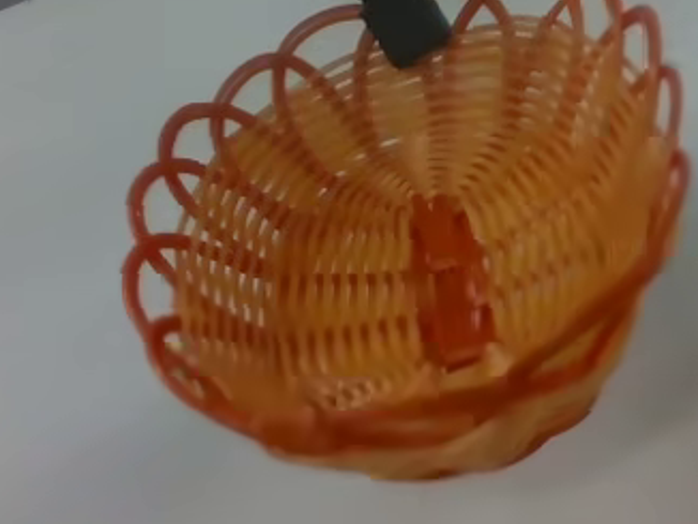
additional distance the point at (x=116, y=88) beyond the point at (x=598, y=448) (m):
0.316
depth diff the point at (x=97, y=495) - the point at (x=649, y=430) (m):
0.054
camera depth of the point at (x=172, y=52) (m):
0.679
camera range to the point at (x=467, y=298) (m):
0.379
depth of the point at (x=144, y=58) (m):
0.682
